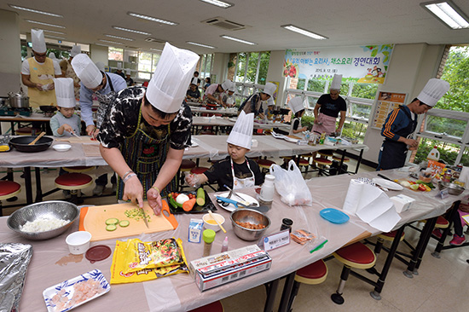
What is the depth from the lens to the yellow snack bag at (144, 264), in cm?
98.9
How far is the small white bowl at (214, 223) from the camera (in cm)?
136.0
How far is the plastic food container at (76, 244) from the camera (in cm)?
105.2
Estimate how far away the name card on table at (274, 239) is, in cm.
127.1
